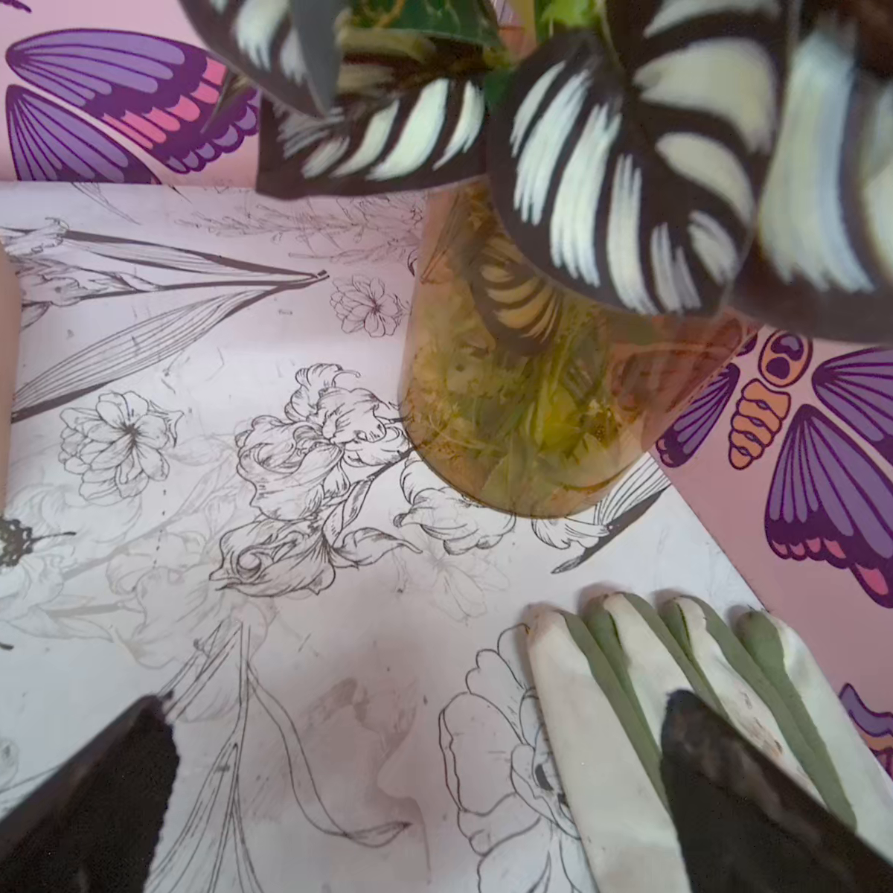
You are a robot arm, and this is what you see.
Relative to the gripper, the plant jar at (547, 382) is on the right.
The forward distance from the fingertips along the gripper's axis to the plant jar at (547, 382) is 13.6 cm.
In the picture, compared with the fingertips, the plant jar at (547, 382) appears higher.
